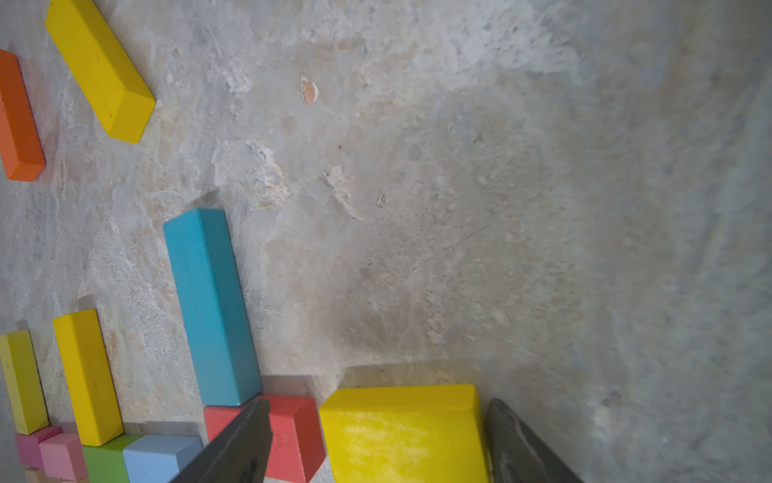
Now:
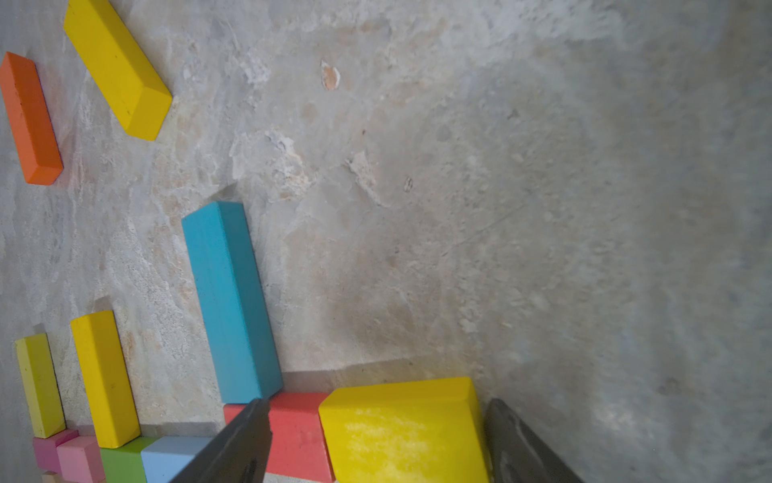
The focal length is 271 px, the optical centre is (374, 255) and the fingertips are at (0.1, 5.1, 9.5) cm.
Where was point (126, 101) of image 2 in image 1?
[107, 103]
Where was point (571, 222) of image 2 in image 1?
[529, 243]
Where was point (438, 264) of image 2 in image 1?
[408, 277]
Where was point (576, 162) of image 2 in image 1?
[534, 187]
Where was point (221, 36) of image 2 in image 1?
[203, 43]
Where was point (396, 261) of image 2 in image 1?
[369, 273]
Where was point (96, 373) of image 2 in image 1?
[78, 371]
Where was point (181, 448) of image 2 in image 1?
[163, 447]
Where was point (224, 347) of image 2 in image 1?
[203, 351]
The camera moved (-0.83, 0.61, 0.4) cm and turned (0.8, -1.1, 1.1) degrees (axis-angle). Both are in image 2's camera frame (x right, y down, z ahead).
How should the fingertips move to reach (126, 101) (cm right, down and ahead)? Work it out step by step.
Match in image 1: (107, 103)
Lens distortion: small
Corrected for the turn = (107, 103) rotated by (-0.8, 1.1, -1.1) degrees = (116, 116)
Shift in y = 116 − 101 = 15 px
Pixels from centre = 116 − 255 = -139 px
Depth = (focal length × move down − pixels from centre × move ahead) / shift = (271 × 0.61 − (-139) × 0.4) / 15 = (165.31 − (-55.6)) / 15 = 220.91 / 15 = 14.7 cm
Right of the camera ≈ -13.5 cm
Down from the camera ≈ -7.9 cm
Offset = (right, down, depth) − fingertips = (-13.5, -7.9, 14.7) − (0.1, 5.1, 9.5) = (-13.6, -13.0, 5.2) cm
Between the fingers? no
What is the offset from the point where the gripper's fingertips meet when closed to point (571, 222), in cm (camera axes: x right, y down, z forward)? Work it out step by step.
Match in image 1: (529, 243)
Lens distortion: small
Corrected for the turn = (529, 243) rotated by (-0.8, 1.1, -1.1) degrees = (536, 244)
Shift in x = 536 − 571 = -35 px
Pixels from centre = 536 − 374 = 162 px
Depth = (focal length × move right − pixels from centre × move ahead) / shift = (271 × (-0.83) − 162 × 0.4) / (-35) = (-224.93 − 64.8) / (-35) = -289.73 / (-35) = 8.3 cm
Right of the camera = (x − centre x) × depth / focal length = (571 − 374) × 8.3 / 271 = 6.0 cm
Down from the camera = (y − centre y) × depth / focal length = (222 − 255) × 8.3 / 271 = -1.0 cm
Offset = (right, down, depth) − fingertips = (6.0, -1.0, 8.3) − (0.1, 5.1, 9.5) = (5.9, -6.1, -1.2) cm
Between the fingers? no
